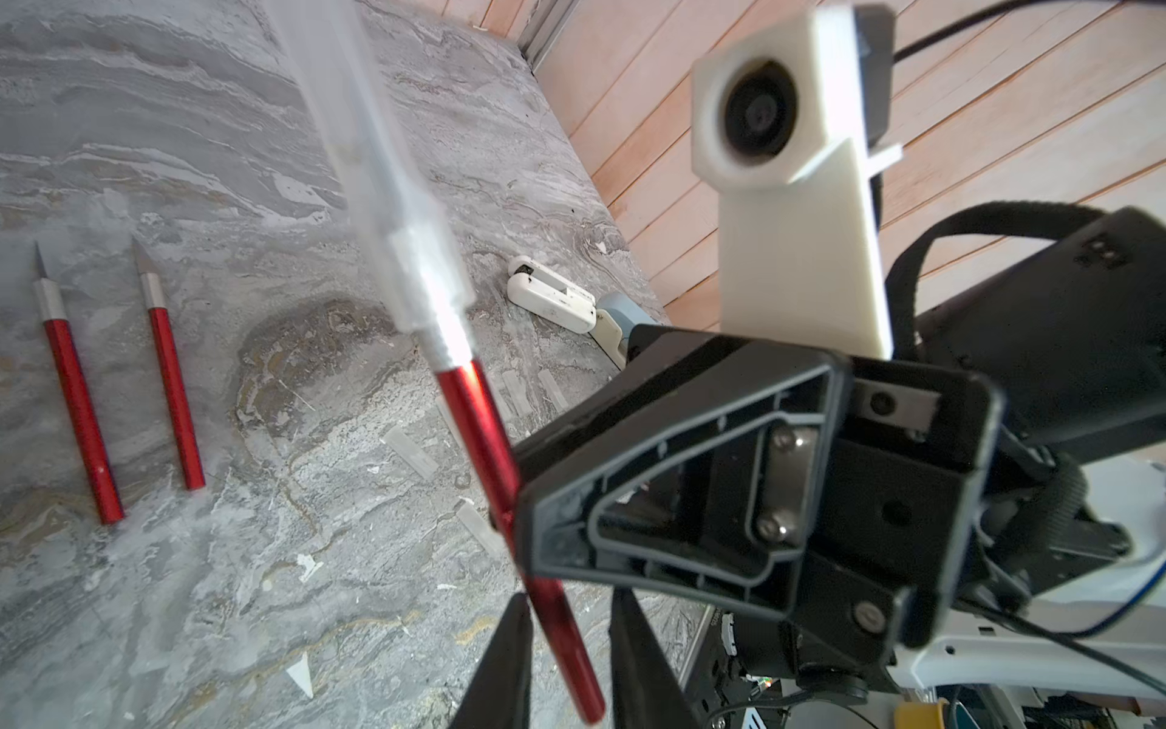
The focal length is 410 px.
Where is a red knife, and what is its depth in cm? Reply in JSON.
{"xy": [147, 271], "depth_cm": 22.2}
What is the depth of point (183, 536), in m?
0.20
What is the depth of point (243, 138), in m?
0.29
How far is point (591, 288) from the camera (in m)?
0.50
